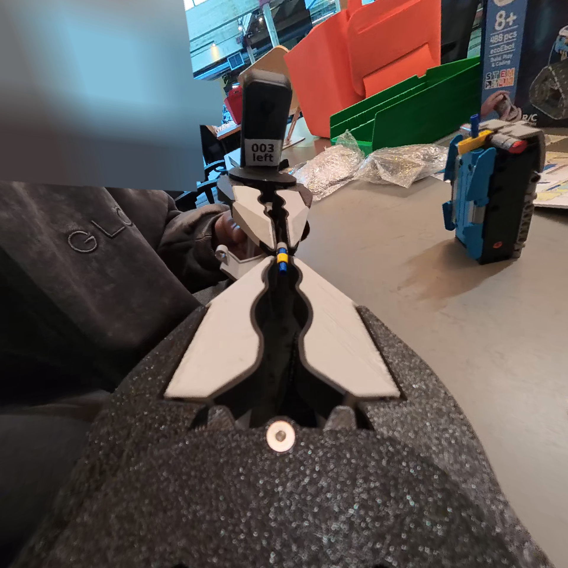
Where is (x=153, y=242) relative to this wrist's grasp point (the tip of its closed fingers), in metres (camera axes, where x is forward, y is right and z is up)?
(0.194, -0.188, 0.045)

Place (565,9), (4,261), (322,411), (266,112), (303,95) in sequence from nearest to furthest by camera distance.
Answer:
(322,411) < (4,261) < (266,112) < (565,9) < (303,95)

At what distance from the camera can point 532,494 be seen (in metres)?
0.121

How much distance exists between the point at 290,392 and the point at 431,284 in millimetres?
174

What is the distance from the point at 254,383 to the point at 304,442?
25 millimetres

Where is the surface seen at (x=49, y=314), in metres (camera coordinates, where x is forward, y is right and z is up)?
(0.176, -0.173, -0.023)

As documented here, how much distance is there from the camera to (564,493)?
118 mm

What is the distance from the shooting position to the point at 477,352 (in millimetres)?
179

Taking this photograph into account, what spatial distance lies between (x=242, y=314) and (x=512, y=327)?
0.213 m

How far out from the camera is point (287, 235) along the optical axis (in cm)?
16.3

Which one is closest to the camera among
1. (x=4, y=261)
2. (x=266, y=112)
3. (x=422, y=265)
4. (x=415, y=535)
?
(x=415, y=535)

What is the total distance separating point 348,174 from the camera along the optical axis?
1.628ft

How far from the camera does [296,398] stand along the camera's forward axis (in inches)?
7.12

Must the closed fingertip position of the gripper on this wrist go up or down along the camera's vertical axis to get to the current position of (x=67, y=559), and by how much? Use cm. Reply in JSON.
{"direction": "down", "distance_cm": 5.8}

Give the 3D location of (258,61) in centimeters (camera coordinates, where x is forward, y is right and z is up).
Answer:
(90.9, -9.8, 84.8)

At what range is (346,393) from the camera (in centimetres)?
6.4

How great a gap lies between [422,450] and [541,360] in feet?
0.592

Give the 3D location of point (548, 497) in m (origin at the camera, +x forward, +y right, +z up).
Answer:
(0.119, 0.132, -0.106)

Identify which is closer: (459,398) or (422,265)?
(459,398)

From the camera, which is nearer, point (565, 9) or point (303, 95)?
point (565, 9)

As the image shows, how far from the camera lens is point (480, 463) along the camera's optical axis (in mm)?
51

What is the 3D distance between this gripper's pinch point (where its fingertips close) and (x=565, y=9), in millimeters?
518

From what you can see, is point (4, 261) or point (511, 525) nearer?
point (511, 525)

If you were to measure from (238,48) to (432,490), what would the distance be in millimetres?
6940

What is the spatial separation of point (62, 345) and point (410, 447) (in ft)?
0.779

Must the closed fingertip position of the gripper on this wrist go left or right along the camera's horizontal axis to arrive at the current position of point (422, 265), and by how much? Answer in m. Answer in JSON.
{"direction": "right", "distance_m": 0.154}

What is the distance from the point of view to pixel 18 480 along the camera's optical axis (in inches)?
5.30
